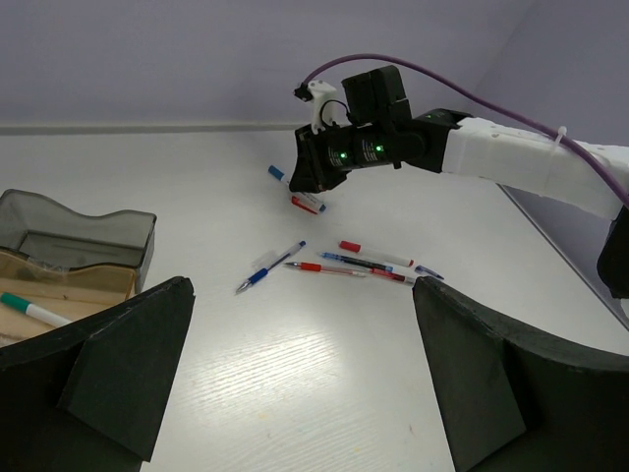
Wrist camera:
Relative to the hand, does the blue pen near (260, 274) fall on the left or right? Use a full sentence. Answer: With the gripper as reference, the blue pen near (260, 274) sits to the left.
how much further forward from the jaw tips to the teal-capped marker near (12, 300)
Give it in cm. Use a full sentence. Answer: The axial distance from the jaws to the teal-capped marker near (12, 300) is 12.2 cm.
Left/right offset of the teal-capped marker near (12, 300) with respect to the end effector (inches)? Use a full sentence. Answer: The horizontal offset in the image from the tool tip to the teal-capped marker near (12, 300) is 12.3 in to the left.
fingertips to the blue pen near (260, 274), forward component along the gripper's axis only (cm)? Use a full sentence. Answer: Along where the gripper points, the separation between its tips and the blue pen near (260, 274) is 20.8 cm.
